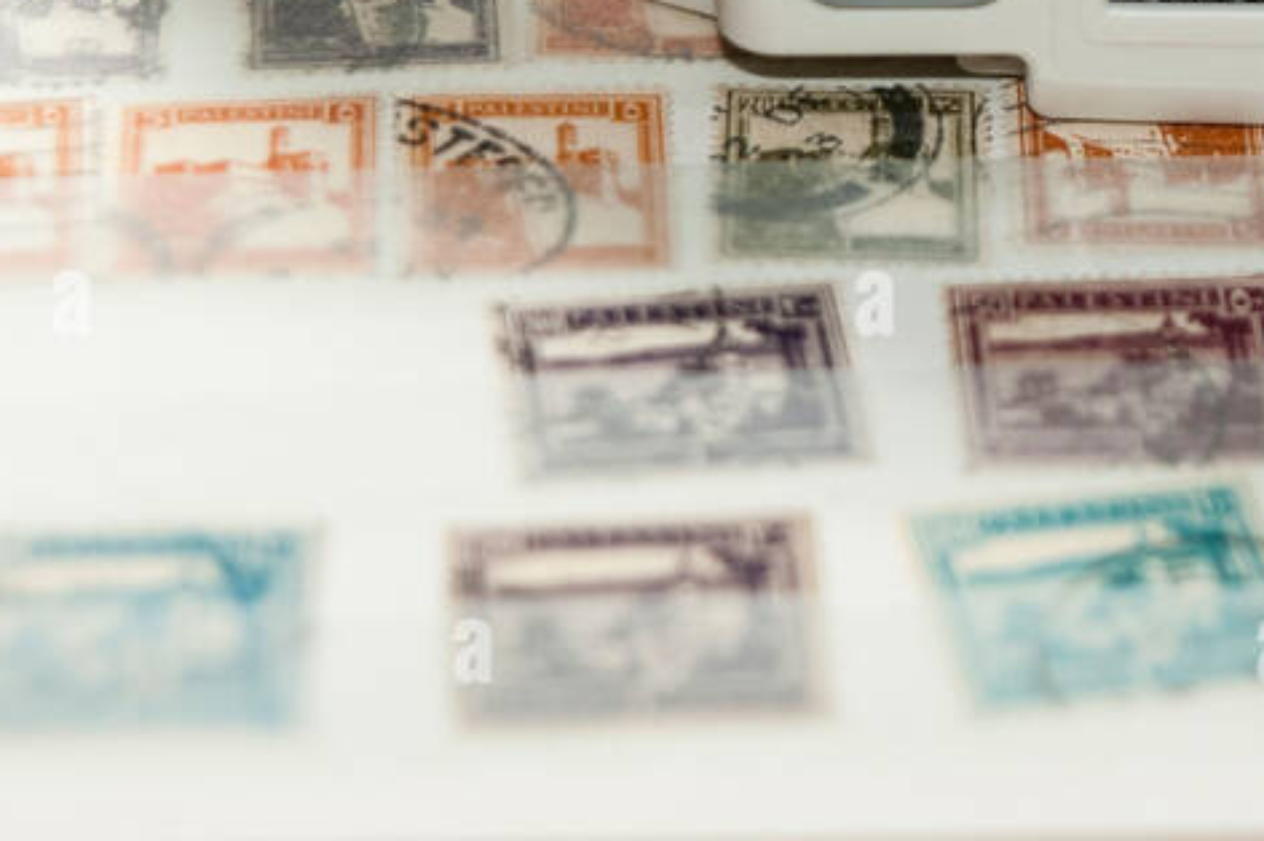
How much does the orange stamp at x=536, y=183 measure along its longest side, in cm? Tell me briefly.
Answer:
The object referred to as the orange stamp at x=536, y=183 is roughly 2.1 cm long.
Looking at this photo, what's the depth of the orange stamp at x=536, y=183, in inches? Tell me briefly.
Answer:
The depth of the orange stamp at x=536, y=183 is 20.8 in.
